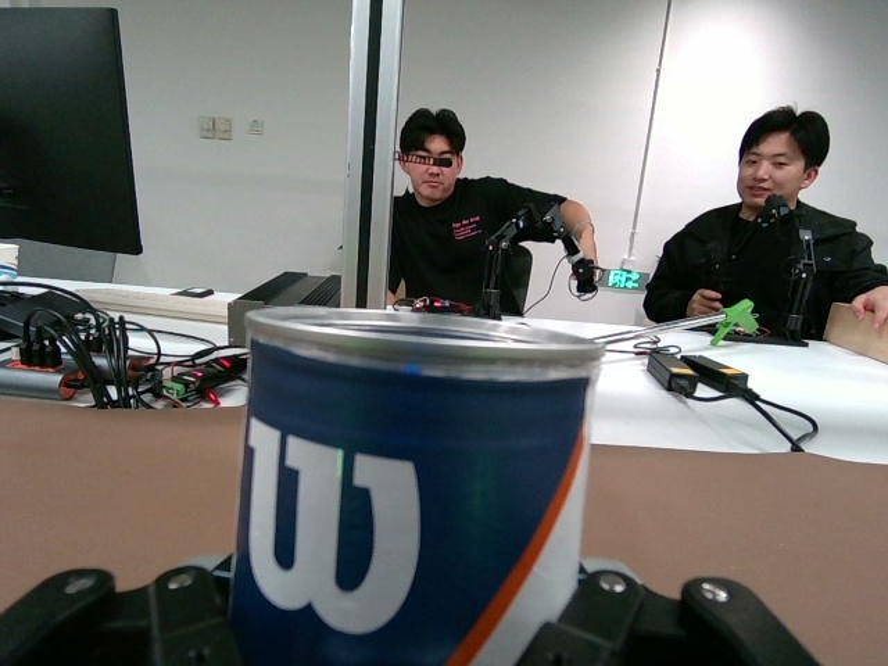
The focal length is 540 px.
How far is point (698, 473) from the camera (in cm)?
52.8
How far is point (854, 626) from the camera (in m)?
0.343
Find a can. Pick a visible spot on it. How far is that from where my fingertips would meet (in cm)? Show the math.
Where the fingertips would meet: at (414, 542), depth ≈ 16.4 cm
Can: at (418, 443), depth ≈ 8.4 cm
Forward = object depth - fingertip depth = 8.4 - 16.4 = -8.0 cm
Right of the fingertips ≈ 0.6 cm
Down from the fingertips ≈ -4.6 cm
Straight-line distance = sqrt(forward^2 + right^2 + down^2) = sqrt((-8.0)^2 + 0.6^2 + (-4.6)^2) = 9.2 cm
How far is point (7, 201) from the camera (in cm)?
78.7
